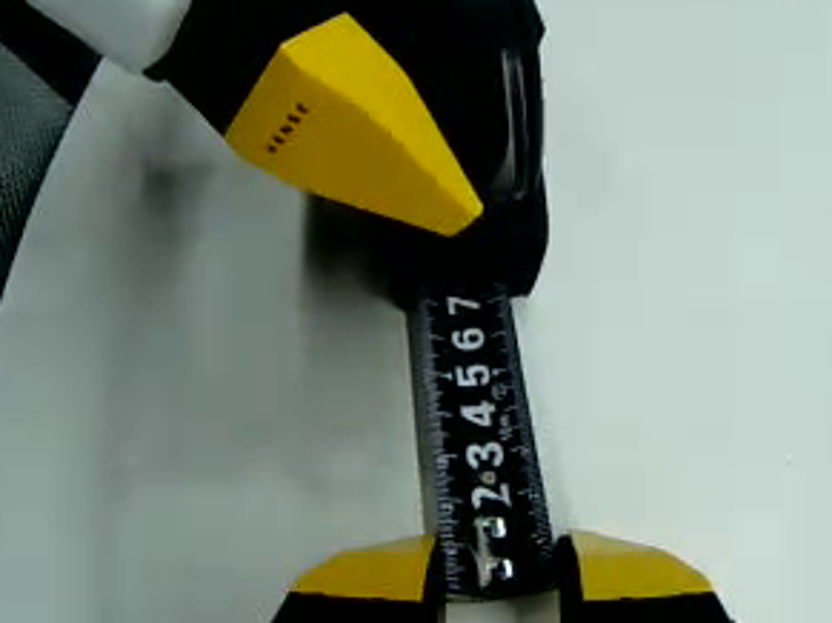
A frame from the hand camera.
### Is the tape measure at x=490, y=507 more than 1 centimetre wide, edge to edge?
yep

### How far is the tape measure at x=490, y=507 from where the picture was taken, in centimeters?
about 11.5 centimetres

